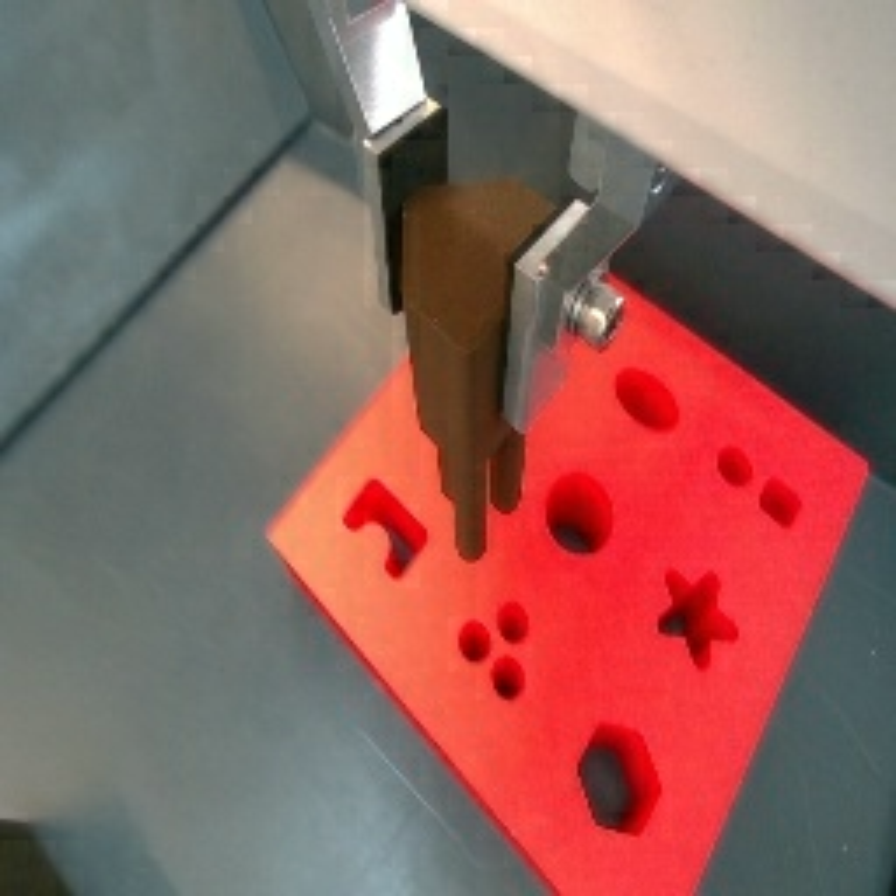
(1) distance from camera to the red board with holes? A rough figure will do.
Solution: About 25 cm
